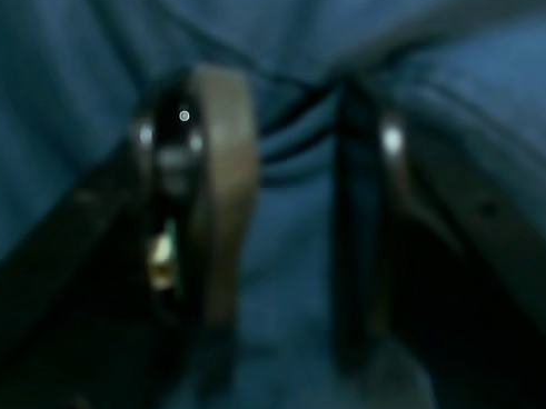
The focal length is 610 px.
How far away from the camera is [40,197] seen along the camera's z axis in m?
0.122

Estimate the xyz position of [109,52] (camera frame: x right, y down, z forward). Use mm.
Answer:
(-33, -31, 121)

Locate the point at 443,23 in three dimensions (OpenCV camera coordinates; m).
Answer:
(0.032, -0.034, 0.113)

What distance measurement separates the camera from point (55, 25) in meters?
0.122

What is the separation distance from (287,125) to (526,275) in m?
0.058

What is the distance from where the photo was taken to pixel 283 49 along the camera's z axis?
115 mm

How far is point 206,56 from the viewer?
118 mm

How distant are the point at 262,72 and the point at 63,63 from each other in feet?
0.134

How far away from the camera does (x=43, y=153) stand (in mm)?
123

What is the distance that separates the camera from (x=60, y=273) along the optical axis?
0.231ft

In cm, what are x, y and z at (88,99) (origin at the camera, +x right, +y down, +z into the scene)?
(-3.7, -2.1, 12.2)

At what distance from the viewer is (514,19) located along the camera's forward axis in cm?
11.4

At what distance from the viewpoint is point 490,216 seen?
0.078 metres

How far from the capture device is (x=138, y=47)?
4.72 inches
